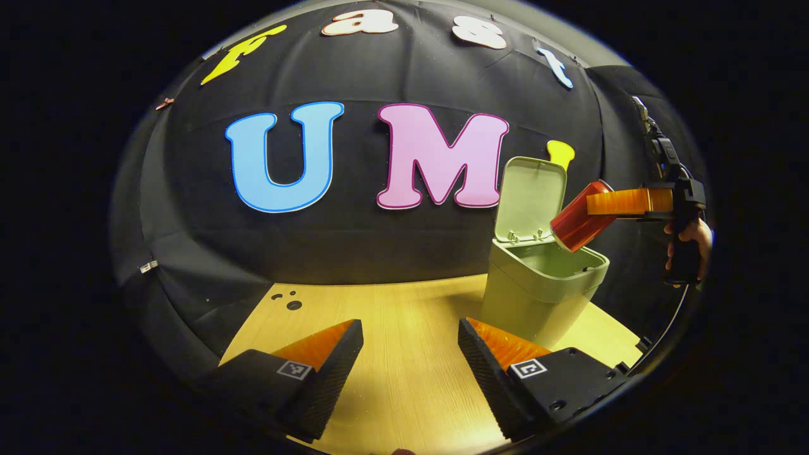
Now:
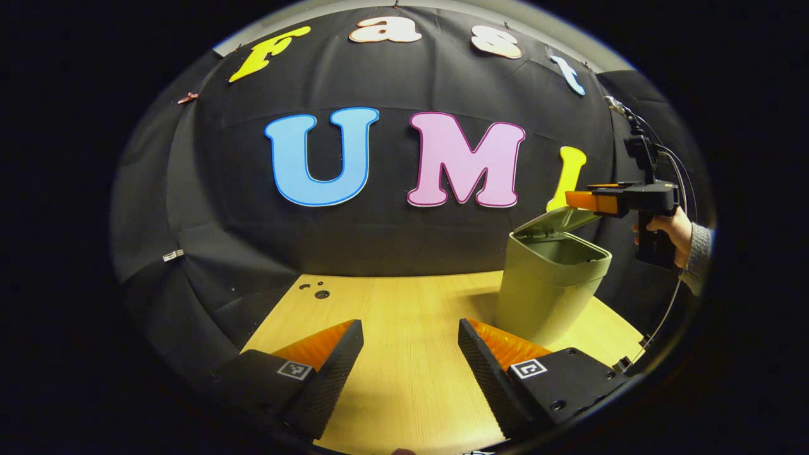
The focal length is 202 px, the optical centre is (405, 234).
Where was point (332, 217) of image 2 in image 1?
[297, 223]
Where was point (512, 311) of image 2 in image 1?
[496, 324]
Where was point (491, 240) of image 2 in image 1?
[472, 244]
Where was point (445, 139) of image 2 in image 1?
[419, 133]
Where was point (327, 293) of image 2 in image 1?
[299, 303]
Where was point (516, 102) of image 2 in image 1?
[499, 93]
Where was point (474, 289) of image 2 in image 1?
[456, 295]
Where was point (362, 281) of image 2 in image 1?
[335, 290]
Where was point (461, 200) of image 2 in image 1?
[438, 200]
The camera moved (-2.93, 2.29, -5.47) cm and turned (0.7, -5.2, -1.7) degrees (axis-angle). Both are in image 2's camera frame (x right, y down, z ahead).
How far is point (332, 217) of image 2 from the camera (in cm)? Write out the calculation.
In image 1: (297, 223)
Lens distortion: too large to triangulate
Depth ≈ 57.0 cm
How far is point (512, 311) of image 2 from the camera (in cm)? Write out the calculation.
In image 1: (496, 324)
Lens distortion: too large to triangulate
Depth ≈ 38.8 cm
